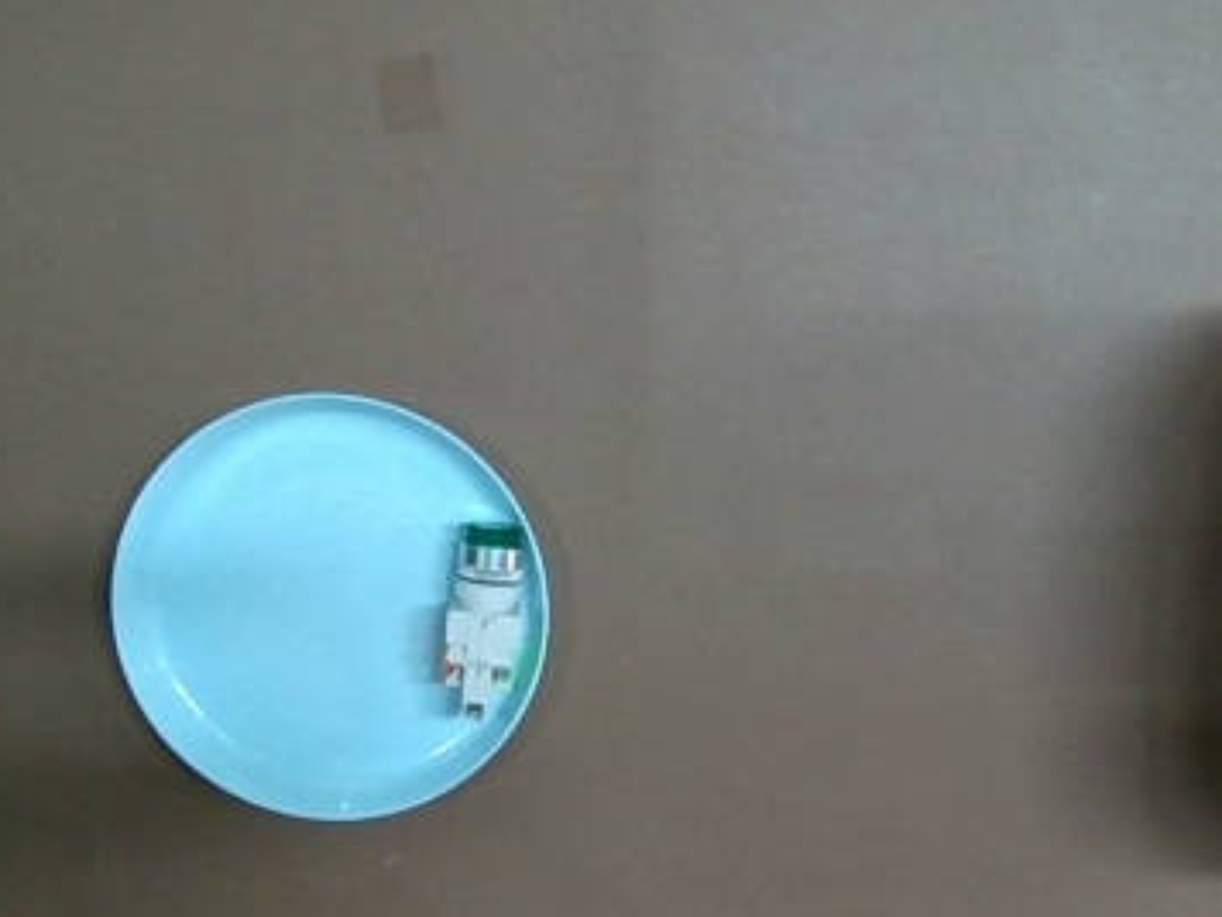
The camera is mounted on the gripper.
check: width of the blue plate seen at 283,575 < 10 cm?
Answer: nope
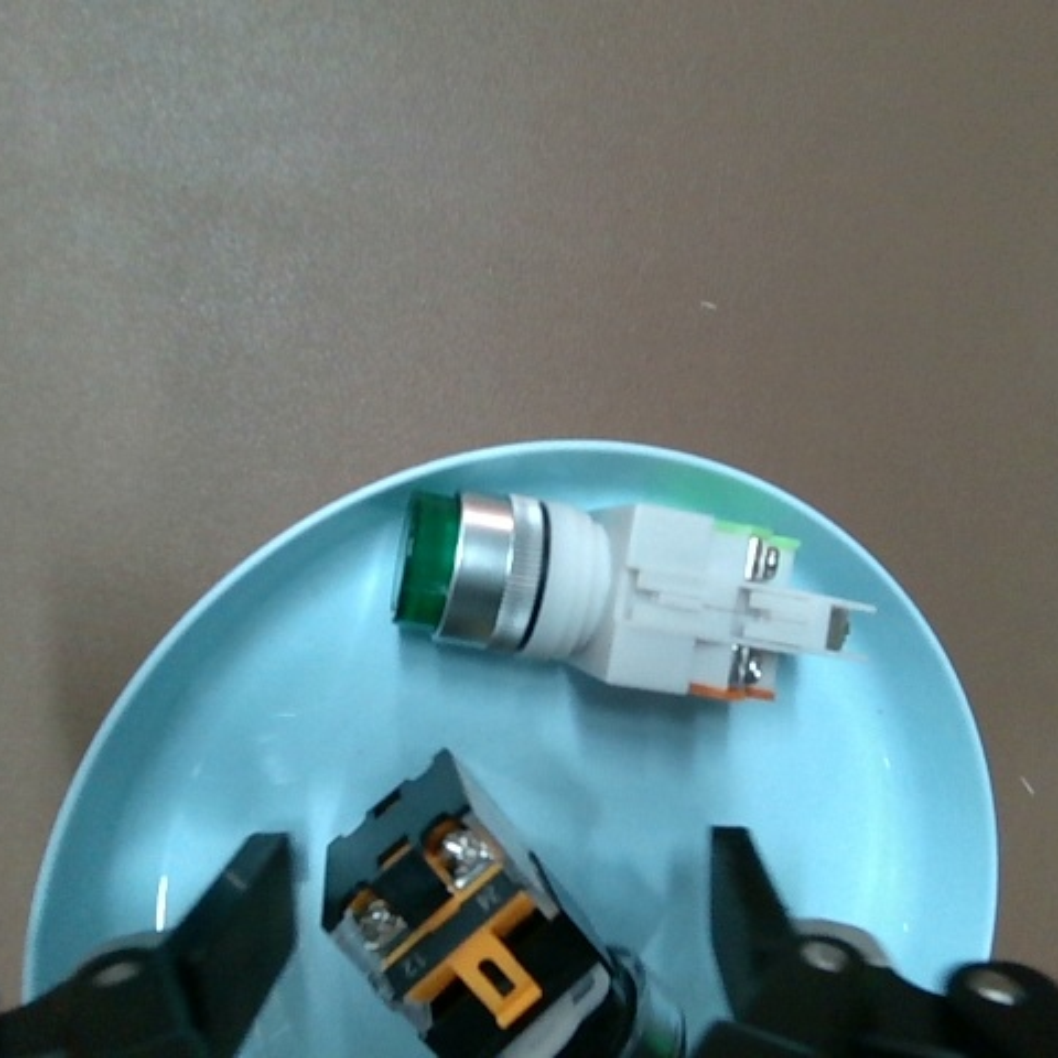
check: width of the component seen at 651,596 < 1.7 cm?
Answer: nope
